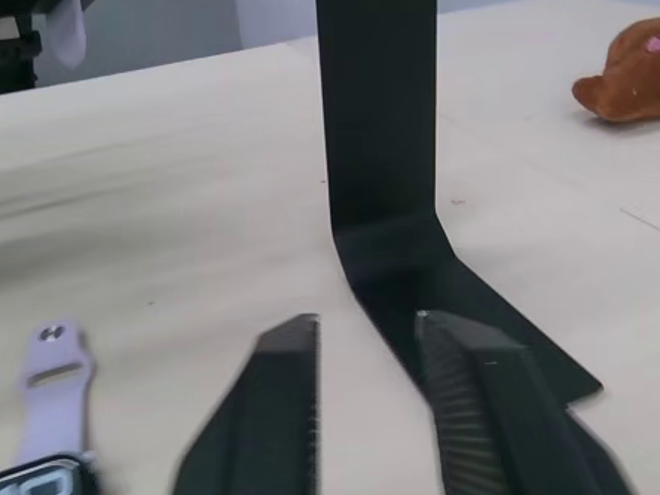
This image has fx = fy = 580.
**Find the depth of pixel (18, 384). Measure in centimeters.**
22.9 cm

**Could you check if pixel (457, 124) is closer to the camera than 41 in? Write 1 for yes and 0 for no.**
1

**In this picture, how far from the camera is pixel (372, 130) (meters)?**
0.247 m

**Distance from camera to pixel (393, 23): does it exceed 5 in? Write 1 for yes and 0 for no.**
1

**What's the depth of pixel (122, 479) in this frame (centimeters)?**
18.7 cm

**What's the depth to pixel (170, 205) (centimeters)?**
36.2 cm

